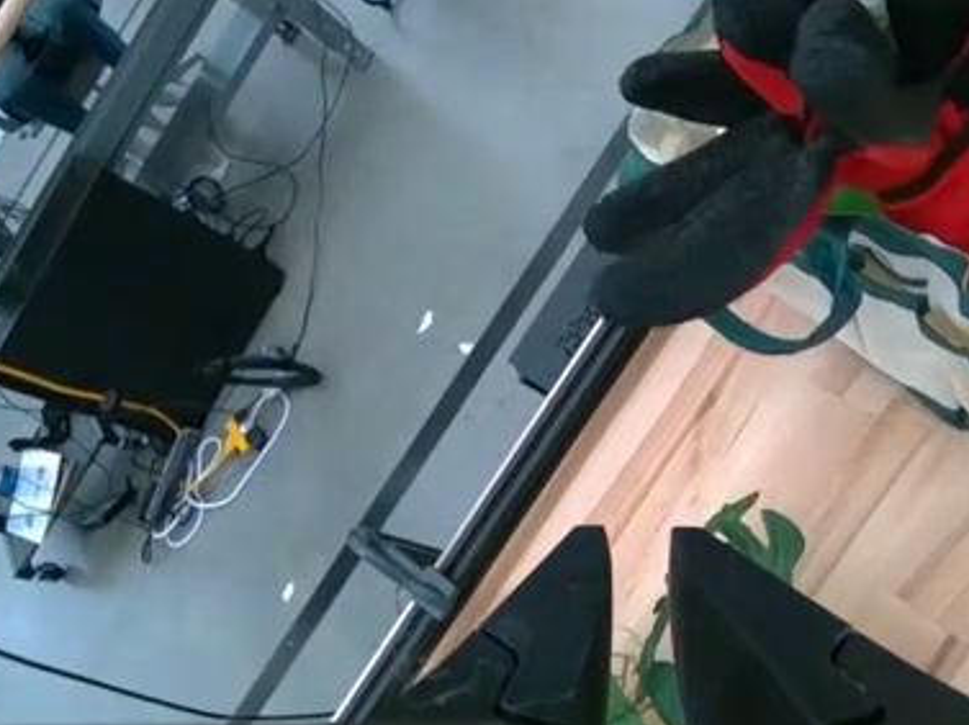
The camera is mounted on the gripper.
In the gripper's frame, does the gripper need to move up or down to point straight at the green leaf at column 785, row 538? down
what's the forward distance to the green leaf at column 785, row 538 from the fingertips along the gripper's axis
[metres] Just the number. 0.198
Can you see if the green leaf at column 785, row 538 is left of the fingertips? no
